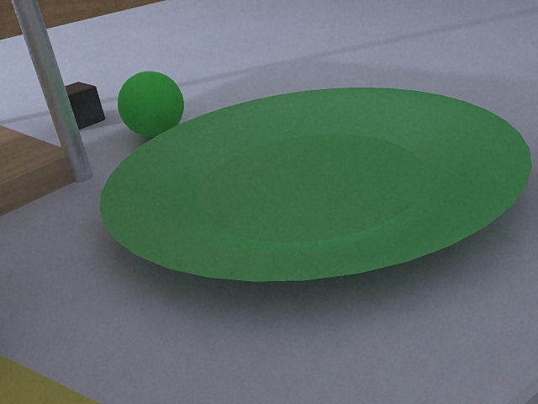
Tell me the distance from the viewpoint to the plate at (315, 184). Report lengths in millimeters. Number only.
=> 254
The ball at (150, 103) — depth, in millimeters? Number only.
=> 324
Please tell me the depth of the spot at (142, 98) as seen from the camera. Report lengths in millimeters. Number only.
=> 323
